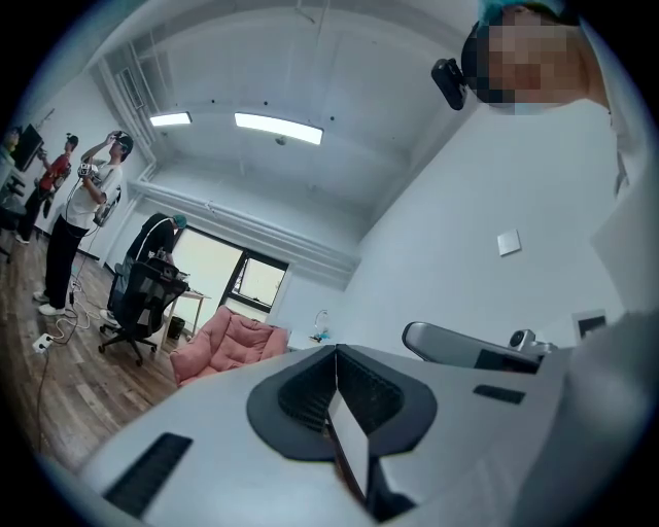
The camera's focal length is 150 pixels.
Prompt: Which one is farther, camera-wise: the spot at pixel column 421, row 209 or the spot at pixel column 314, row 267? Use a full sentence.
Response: Looking at the spot at pixel column 421, row 209 and the spot at pixel column 314, row 267, the one further back is the spot at pixel column 314, row 267.

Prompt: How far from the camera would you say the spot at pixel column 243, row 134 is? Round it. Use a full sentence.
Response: From where the picture was taken, the spot at pixel column 243, row 134 is about 1.9 m away.

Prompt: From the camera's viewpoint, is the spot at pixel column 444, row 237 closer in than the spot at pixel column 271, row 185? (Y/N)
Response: Y

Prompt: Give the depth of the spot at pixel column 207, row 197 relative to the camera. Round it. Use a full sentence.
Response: Looking through the camera, the spot at pixel column 207, row 197 is about 2.3 m away.

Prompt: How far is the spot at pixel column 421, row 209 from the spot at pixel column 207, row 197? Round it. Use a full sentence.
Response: The spot at pixel column 421, row 209 and the spot at pixel column 207, row 197 sit about 3.4 m from each other.

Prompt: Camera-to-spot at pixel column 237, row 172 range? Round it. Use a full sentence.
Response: The spot at pixel column 237, row 172 has a depth from the camera of 2.6 m.

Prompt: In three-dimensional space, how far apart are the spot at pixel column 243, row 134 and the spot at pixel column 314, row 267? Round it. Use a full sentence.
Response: The direct distance between the spot at pixel column 243, row 134 and the spot at pixel column 314, row 267 works out to 2.6 m.

